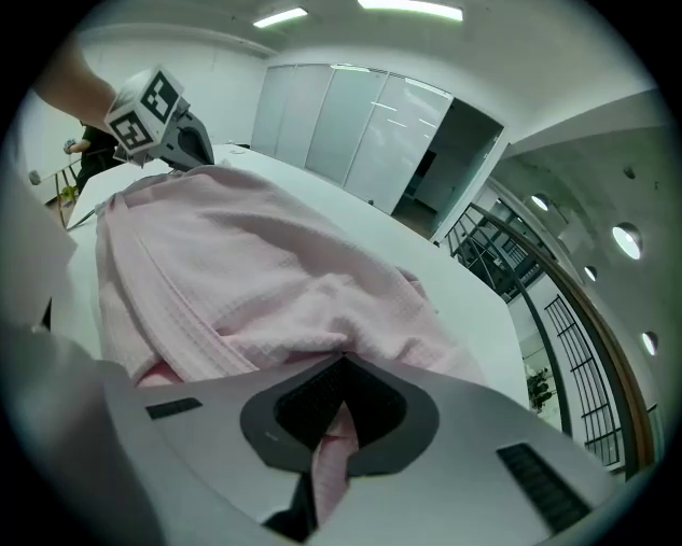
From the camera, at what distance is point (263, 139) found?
9.973ft

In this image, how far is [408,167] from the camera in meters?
2.478

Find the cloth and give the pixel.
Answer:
(332,455)

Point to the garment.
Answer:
(245, 287)

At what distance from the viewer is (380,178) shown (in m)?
2.751

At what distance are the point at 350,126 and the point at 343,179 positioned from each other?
104.1 cm

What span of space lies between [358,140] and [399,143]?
2.483 ft

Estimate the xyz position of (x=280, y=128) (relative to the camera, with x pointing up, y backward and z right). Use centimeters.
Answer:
(324.8, -281.8, -138.4)

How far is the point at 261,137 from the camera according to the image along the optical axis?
3019 mm

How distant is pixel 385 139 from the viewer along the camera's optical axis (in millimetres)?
2358

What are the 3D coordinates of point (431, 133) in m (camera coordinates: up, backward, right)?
(2.410, -2.018, 1.529)

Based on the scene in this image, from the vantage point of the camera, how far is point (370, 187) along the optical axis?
2899mm

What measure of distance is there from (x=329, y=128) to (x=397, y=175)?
1635mm

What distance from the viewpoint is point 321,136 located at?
105.41 inches

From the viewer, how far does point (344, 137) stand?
2.559m

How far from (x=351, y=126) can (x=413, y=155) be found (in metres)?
1.266
